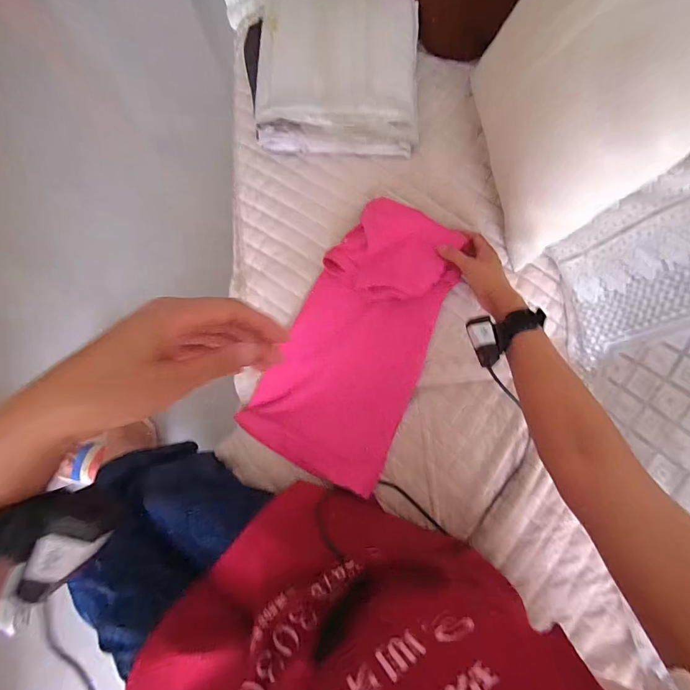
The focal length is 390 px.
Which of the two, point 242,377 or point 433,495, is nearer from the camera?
point 433,495

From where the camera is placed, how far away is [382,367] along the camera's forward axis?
2.042 ft

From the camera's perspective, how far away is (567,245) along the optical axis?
0.629m

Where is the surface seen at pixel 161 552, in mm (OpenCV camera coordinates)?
(-248, 282, 548)

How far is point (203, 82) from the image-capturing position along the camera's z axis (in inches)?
86.13

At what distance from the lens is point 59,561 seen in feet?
0.794

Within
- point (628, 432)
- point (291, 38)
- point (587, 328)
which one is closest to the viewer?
point (628, 432)

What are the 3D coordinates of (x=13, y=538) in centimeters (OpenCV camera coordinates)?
(-19.0, 11.1, 23.6)

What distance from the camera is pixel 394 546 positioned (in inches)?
21.27

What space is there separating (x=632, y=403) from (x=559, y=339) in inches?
5.86

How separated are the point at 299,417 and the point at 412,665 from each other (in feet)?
1.232

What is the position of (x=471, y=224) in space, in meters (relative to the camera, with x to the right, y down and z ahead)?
(0.214, -0.204, 0.649)

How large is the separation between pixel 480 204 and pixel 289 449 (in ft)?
1.687

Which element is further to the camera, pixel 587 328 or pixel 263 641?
pixel 587 328

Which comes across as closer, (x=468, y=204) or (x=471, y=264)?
(x=471, y=264)

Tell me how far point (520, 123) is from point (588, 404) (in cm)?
42.0

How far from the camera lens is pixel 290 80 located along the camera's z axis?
0.670 metres

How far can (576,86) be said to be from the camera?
48.2cm

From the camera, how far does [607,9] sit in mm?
429

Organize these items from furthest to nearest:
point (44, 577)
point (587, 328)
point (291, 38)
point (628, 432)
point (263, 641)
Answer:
point (291, 38)
point (587, 328)
point (628, 432)
point (263, 641)
point (44, 577)

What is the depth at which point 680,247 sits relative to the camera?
1.621 feet

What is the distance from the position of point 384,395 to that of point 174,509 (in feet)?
1.127

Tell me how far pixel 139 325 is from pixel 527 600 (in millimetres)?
616
